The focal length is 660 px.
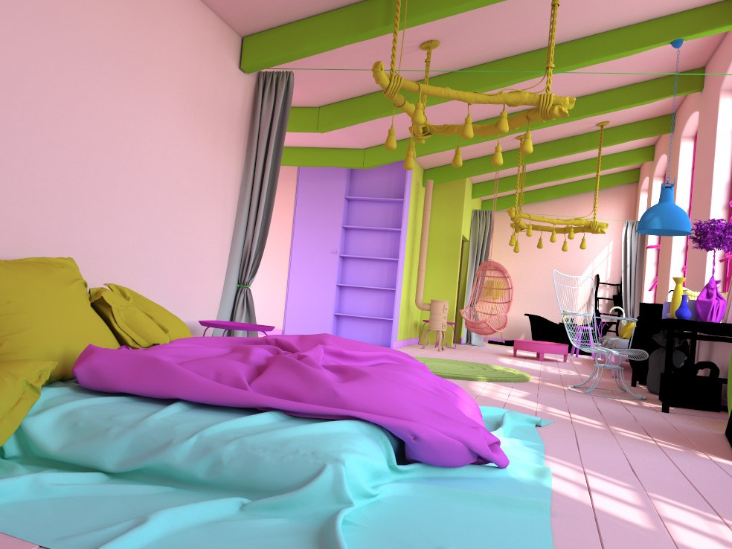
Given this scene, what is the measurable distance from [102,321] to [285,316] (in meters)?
7.34

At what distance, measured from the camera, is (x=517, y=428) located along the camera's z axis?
4255 millimetres

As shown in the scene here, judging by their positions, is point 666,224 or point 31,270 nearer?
point 31,270

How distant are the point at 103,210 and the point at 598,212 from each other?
12.6 meters

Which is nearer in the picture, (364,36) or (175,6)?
(175,6)

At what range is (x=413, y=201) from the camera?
10951mm

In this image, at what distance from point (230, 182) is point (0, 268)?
296 centimetres

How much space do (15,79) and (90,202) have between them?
0.86 metres

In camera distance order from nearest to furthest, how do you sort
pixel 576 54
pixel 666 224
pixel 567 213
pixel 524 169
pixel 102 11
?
1. pixel 102 11
2. pixel 666 224
3. pixel 576 54
4. pixel 524 169
5. pixel 567 213

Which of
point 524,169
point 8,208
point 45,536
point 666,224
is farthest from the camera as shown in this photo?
point 524,169

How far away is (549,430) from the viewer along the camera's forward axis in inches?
169

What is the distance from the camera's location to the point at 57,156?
3.80 meters

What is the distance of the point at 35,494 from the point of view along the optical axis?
2127 mm

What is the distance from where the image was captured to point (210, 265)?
5.60 m

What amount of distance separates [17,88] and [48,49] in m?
0.34

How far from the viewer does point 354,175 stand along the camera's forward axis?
1082 centimetres

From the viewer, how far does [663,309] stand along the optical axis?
6.87 m

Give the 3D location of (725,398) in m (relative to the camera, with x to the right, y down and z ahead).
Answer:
(3.44, 1.18, 6.30)

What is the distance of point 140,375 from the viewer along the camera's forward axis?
110 inches

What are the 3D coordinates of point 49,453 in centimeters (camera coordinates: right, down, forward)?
(-117, 66, 243)

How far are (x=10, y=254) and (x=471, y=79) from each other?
17.3 ft

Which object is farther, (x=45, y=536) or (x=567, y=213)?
(x=567, y=213)

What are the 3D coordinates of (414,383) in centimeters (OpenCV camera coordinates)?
(24, 55, 330)
